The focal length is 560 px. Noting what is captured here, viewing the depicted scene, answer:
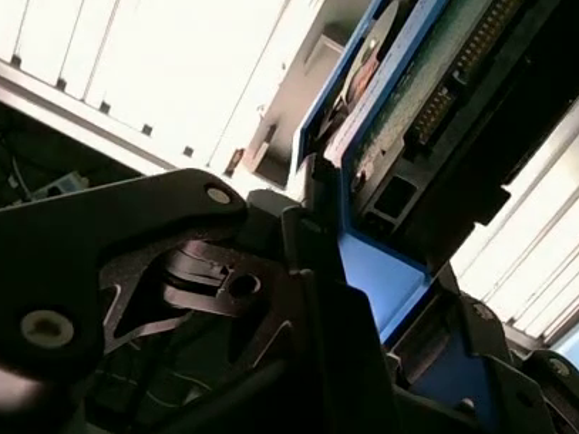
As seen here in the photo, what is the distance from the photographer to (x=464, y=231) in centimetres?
13.0

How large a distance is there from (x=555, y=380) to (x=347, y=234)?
0.179 feet

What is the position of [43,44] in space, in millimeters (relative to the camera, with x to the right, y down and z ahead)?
(-204, -142, 487)

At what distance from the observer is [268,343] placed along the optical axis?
9.8 cm

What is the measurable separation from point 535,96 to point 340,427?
3.18 inches

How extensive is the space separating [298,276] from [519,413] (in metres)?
0.044

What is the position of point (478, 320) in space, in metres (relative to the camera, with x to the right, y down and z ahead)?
(0.042, 0.023, 0.121)

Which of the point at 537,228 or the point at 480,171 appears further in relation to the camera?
the point at 537,228

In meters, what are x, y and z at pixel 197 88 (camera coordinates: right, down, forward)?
(-0.078, -0.108, 0.490)

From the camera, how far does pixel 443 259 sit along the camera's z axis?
13.3 cm

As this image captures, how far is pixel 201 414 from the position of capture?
0.072 metres

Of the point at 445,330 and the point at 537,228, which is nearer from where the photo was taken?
the point at 445,330

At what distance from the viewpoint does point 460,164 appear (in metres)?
0.123

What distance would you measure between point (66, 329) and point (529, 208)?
498 mm

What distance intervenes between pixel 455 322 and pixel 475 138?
4.0 cm

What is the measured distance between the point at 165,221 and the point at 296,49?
0.394 m

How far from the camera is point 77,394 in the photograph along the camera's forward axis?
7.0cm

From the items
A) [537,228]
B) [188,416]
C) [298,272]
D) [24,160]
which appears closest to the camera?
[188,416]

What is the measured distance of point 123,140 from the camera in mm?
518

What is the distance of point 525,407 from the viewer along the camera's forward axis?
0.091m

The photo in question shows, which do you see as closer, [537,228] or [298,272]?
[298,272]

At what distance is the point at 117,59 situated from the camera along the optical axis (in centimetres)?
48.6

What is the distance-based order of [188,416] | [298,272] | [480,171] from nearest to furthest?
[188,416]
[298,272]
[480,171]
